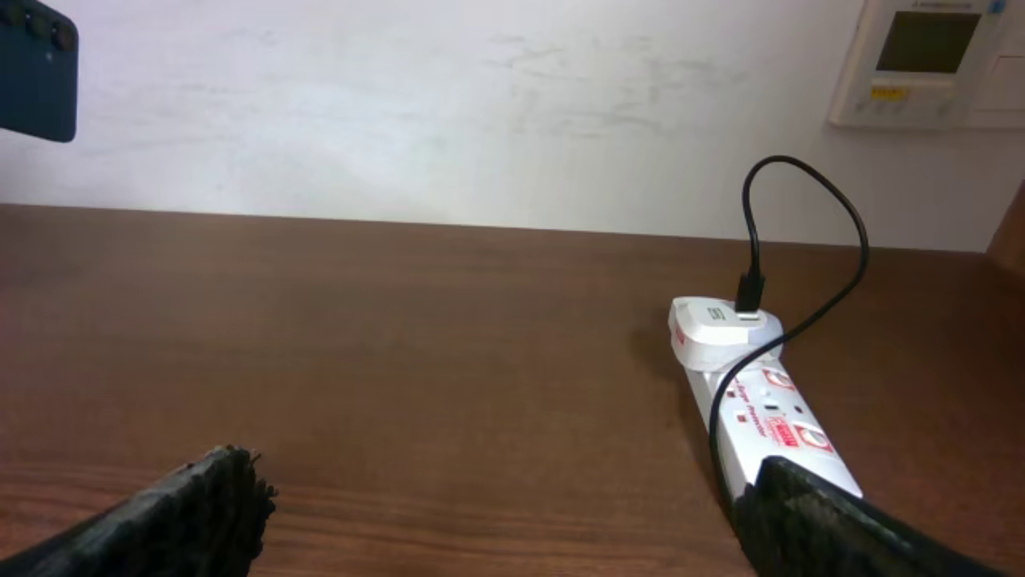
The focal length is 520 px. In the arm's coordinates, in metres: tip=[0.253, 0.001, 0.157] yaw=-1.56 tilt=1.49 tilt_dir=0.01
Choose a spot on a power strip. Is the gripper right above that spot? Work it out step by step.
Power strip: pixel (771, 425)
Spot straight below the gripper: below the image
Offset right in the image ≈ 0.162 m
Offset up in the image ≈ 0.168 m
Image right, in the arm's axes = (cos(yaw), sin(yaw)) = (cos(-1.56), sin(-1.56)) = (0.011, -1.000)
Image up, in the arm's axes = (-sin(yaw), cos(yaw)) = (1.000, 0.011)
Move = offset right · image right + offset up · image up = 0.162 · (0.011, -1.000) + 0.168 · (1.000, 0.011) = (0.170, -0.160) m
Goal = tip + move = (0.253, 0.001) + (0.170, -0.160) = (0.423, -0.159) m
Distance to move = √(0.170² + (-0.160)²) = 0.233 m
Lined up (within 0.02 m)? 0.233 ≥ 0.02, so no
